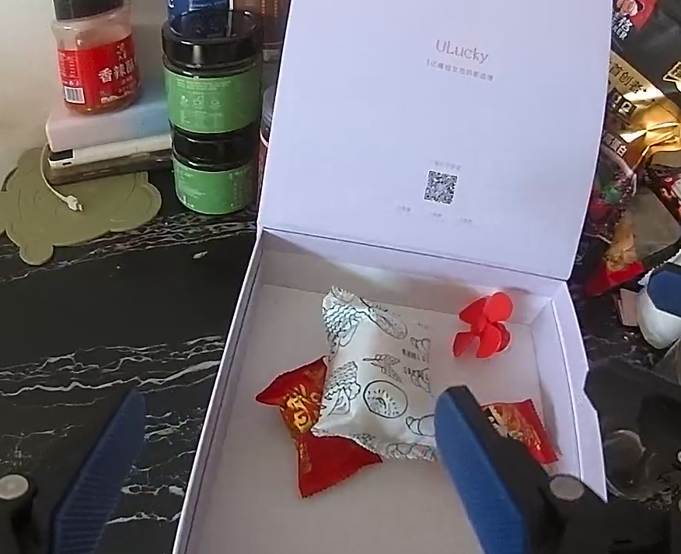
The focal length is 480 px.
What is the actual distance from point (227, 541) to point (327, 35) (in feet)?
1.00

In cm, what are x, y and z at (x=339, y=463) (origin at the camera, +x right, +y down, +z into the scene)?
(0.1, 10.7, 26.1)

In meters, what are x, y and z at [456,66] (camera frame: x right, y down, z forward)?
(0.077, -0.132, 0.277)

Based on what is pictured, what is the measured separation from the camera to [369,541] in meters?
0.24

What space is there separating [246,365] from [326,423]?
0.289 feet

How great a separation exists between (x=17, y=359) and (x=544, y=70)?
0.41 metres

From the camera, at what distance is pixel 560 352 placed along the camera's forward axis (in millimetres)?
308

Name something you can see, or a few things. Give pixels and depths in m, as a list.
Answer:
- lid [447, 72]: 0.278 m
- red wrapper [326, 464]: 0.257 m
- white patterned packet [373, 383]: 0.244 m
- open white box [564, 383]: 0.294 m
- small red propeller [483, 325]: 0.316 m
- dark marbled table [89, 337]: 0.296 m

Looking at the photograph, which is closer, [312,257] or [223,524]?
[223,524]

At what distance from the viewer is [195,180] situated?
35.4 cm

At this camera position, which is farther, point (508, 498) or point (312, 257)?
point (312, 257)

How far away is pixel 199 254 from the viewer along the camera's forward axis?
0.36 m

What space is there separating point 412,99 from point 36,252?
309 mm

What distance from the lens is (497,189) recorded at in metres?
0.30

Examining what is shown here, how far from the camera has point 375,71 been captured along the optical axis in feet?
0.91

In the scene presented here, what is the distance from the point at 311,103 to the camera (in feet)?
0.93

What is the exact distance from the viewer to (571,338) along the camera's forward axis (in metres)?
0.30

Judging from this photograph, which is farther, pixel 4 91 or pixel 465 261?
pixel 4 91
